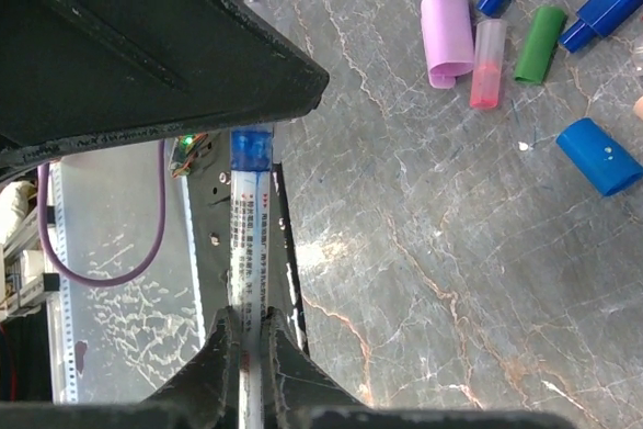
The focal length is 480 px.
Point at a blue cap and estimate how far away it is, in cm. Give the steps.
Position in the image: (595, 153)
Edge pixels: (569, 127), (628, 186)
Apparent size = sqrt((628 - 569)^2 + (186 - 127)^2) = 83 px
True size: about 3.3 cm
Depth = focal length * true size / apparent size = 480 * 3.3 / 83 = 19.1 cm
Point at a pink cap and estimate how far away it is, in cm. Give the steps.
Position in the image: (447, 41)
Edge pixels: (424, 45), (473, 39)
Apparent size = sqrt((473 - 424)^2 + (45 - 39)^2) = 49 px
True size: about 2.3 cm
Depth = focal length * true size / apparent size = 480 * 2.3 / 49 = 22.5 cm
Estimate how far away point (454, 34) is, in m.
0.229
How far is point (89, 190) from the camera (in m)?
0.632
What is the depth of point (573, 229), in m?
0.205
